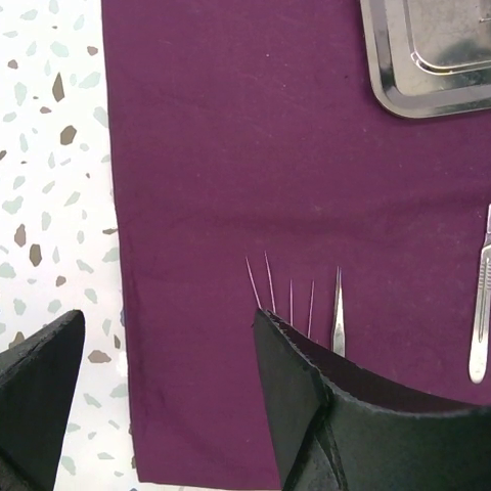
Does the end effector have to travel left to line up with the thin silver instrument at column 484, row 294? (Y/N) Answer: N.
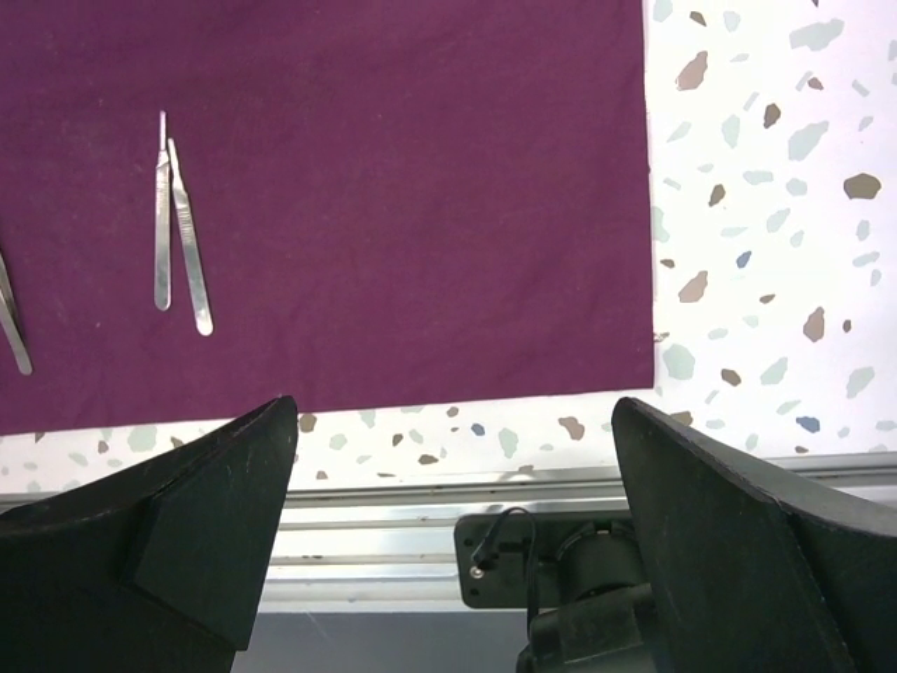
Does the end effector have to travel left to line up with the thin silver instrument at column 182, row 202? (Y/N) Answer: Y.
